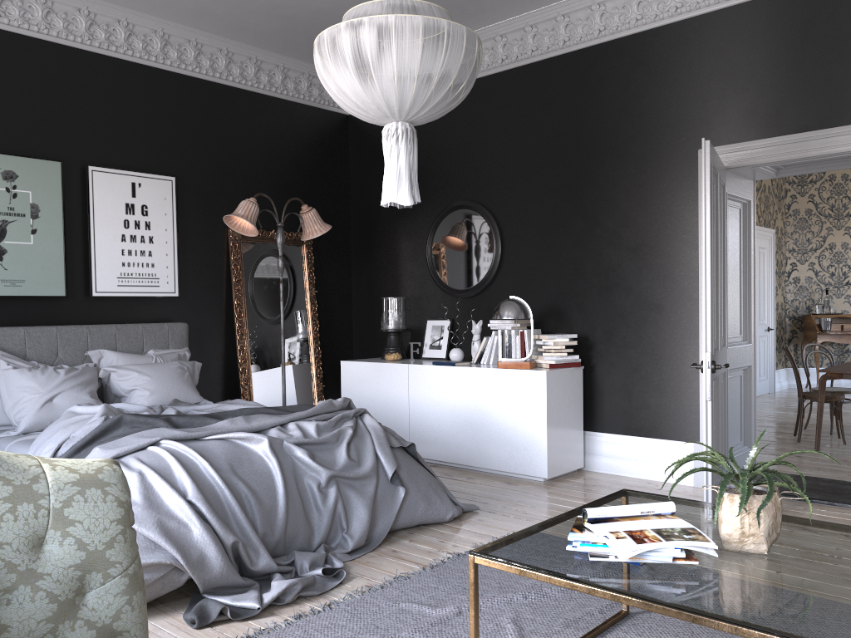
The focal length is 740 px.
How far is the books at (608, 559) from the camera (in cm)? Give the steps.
Opposite edges: (574, 555), (652, 562)
Actual size: about 25.3 cm
Apparent size = sqrt((652 - 574)^2 + (562 - 555)^2) = 78 px
Depth = focal length * actual size / apparent size = 740 * 25.3 / 78 = 240.0 cm
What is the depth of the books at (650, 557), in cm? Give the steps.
Opposite edges: (588, 556), (696, 558)
Actual size: about 34.6 cm
Apparent size = sqrt((696 - 588)^2 + (558 - 556)^2) = 108 px
Depth = focal length * actual size / apparent size = 740 * 34.6 / 108 = 237.1 cm
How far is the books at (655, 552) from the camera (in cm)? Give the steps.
Opposite edges: (566, 550), (684, 552)
Actual size: about 38.0 cm
Apparent size = sqrt((684 - 566)^2 + (552 - 550)^2) = 118 px
Depth = focal length * actual size / apparent size = 740 * 38.0 / 118 = 238.3 cm
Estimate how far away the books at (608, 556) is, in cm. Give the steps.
Opposite edges: (565, 549), (683, 557)
Actual size: about 38.2 cm
Apparent size = sqrt((683 - 565)^2 + (557 - 549)^2) = 118 px
Depth = focal length * actual size / apparent size = 740 * 38.2 / 118 = 239.6 cm
